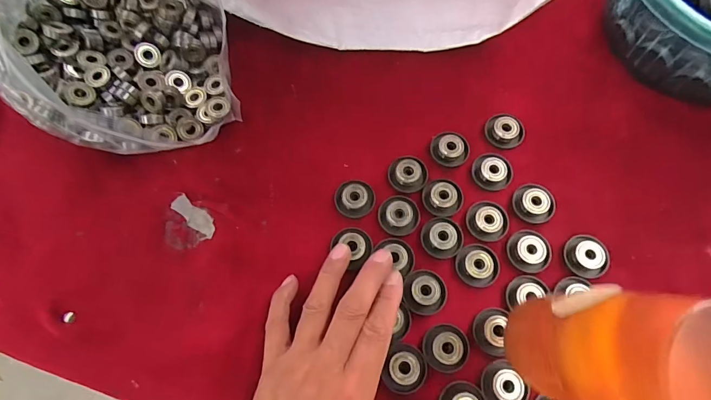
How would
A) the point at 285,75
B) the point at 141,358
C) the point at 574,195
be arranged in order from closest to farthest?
the point at 141,358 < the point at 574,195 < the point at 285,75

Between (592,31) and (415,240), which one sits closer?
(415,240)

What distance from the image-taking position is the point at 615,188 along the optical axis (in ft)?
1.080

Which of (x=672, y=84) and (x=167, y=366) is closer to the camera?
(x=167, y=366)

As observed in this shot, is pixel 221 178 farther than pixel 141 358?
Yes

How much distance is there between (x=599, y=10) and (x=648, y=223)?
21.4cm

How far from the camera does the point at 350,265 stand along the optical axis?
29.9 centimetres

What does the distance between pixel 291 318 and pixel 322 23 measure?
0.276 m

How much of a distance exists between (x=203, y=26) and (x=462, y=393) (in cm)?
38.0

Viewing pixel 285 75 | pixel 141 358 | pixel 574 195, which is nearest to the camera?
pixel 141 358

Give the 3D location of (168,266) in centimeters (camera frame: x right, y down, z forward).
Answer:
(-15.3, 5.5, 32.2)

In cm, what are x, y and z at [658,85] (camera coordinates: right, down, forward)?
(26.9, -10.1, 35.0)

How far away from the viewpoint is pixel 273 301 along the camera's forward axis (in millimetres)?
295

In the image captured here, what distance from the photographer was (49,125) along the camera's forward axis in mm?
315

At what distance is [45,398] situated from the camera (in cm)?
100.6

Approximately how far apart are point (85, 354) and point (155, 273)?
71mm

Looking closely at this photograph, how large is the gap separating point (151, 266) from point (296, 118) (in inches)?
6.96

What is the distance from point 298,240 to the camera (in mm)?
323

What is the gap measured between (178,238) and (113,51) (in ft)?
0.599

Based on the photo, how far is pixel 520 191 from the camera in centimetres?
32.5

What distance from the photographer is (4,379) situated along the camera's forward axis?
3.329 feet

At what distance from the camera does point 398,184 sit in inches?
13.11

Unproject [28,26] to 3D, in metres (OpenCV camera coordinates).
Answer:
(-0.268, -0.142, 0.323)
